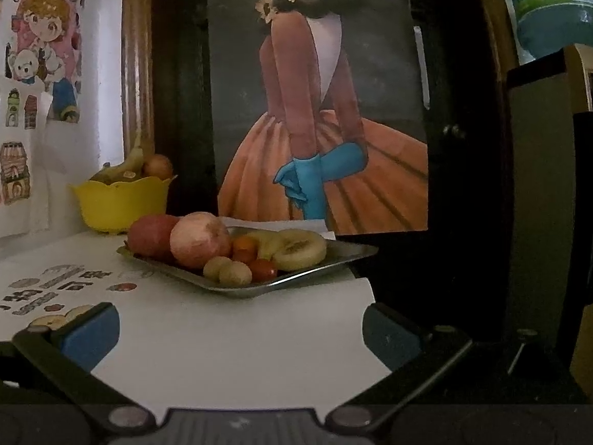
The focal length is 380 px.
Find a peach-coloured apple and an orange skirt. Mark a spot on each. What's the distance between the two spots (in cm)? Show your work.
Peach-coloured apple: at (198, 239), depth ≈ 39.3 cm
Orange skirt: at (386, 197), depth ≈ 101.0 cm
Offset across the image ≈ 45.7 cm
Depth offset = 101.0 - 39.3 = 61.7 cm
Distance = sqrt(offset across the image^2 + depth offset^2) = sqrt(45.7^2 + 61.7^2) = 76.8 cm
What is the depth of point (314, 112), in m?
1.009
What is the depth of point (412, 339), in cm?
9.0
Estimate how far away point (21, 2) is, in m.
0.530
